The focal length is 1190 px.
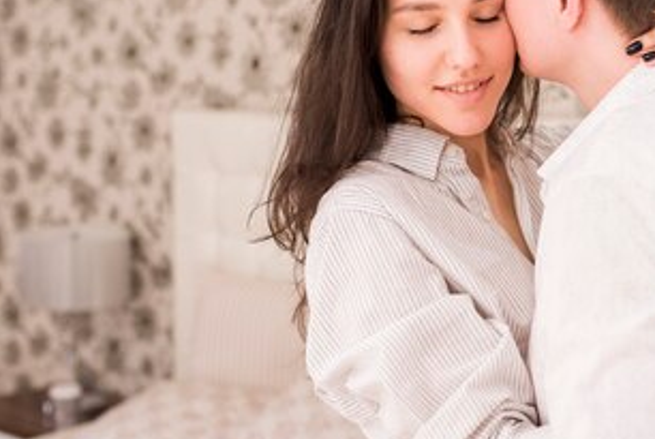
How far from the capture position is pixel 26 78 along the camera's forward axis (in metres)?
4.58

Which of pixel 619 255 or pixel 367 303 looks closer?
pixel 619 255

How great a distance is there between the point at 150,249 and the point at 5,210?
83cm

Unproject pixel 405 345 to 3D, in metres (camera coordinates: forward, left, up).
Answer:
(1.27, -0.08, -0.13)

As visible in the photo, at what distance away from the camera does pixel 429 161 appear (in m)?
1.47

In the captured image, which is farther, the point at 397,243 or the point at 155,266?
the point at 155,266

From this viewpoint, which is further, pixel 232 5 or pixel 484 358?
pixel 232 5

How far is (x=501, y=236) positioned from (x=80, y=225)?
3.09 m

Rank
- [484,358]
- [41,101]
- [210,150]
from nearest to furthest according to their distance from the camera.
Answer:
[484,358] → [210,150] → [41,101]

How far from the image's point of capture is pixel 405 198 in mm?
1395

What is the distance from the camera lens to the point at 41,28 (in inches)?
177

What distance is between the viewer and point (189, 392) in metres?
3.40

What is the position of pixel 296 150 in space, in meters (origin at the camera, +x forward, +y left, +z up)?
(1.48, 0.04, 0.08)

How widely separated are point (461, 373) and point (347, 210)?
24 cm

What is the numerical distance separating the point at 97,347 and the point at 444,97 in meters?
3.17

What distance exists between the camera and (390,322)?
128 cm

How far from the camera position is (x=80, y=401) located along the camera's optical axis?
3984 millimetres

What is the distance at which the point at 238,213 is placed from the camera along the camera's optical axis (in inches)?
148

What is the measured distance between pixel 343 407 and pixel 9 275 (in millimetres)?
3594

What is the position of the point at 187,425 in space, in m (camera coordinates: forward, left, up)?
(3.19, 0.36, -0.53)

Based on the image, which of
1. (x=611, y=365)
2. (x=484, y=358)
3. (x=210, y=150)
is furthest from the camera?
(x=210, y=150)

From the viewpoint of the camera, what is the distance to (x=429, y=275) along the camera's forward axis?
1.32 meters

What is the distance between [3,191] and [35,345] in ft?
1.98
